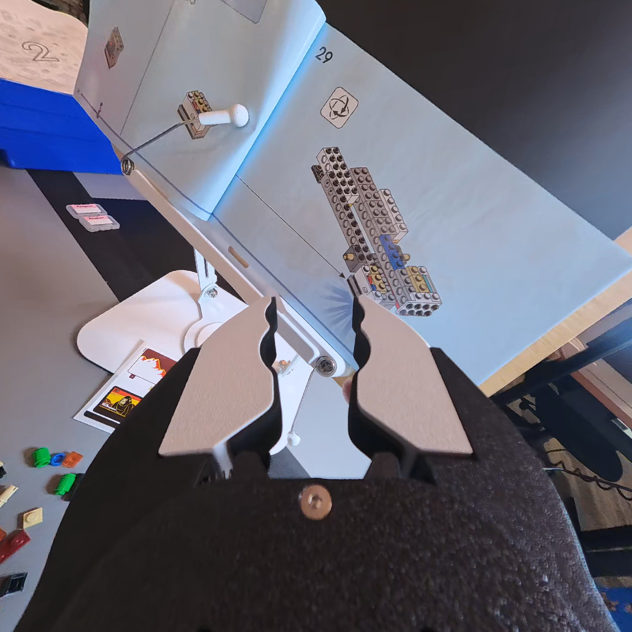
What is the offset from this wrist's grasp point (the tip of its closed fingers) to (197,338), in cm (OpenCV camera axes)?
(-13.0, 3.4, 14.8)

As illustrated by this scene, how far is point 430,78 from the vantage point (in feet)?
0.423

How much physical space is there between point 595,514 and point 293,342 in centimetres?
283.4

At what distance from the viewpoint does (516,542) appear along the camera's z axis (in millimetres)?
47

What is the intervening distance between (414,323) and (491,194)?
0.236 feet

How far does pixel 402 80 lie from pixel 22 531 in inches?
13.00

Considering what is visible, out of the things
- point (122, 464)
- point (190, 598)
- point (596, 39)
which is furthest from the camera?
point (596, 39)

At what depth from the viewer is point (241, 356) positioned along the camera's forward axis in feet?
0.291

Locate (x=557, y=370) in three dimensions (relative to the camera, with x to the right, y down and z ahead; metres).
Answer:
(0.931, 0.208, 1.021)

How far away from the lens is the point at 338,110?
0.470ft

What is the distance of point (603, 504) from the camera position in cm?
193.1

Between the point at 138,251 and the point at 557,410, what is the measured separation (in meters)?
2.114

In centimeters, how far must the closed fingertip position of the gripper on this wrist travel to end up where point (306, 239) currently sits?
4.0

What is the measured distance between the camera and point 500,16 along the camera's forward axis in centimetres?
11.8

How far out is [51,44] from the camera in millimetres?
366

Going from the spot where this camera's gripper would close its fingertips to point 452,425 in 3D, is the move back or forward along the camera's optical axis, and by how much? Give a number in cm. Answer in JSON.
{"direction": "back", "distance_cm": 7.7}

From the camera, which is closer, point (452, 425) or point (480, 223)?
point (452, 425)

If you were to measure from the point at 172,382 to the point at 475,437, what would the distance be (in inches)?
3.29

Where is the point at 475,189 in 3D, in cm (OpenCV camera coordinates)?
(7.8, -6.2, 12.9)

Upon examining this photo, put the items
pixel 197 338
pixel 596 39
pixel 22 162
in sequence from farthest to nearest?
pixel 22 162 → pixel 197 338 → pixel 596 39

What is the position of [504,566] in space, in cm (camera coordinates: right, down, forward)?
(3.0, 4.0, 4.2)

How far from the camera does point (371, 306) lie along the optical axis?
116 mm

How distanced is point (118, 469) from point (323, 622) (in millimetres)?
50

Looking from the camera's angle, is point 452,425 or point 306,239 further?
point 306,239

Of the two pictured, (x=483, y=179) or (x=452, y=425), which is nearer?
(x=452, y=425)

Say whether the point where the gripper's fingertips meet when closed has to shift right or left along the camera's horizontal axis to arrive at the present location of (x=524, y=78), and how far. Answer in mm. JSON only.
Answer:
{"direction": "right", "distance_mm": 93}

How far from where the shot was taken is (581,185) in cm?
11.7
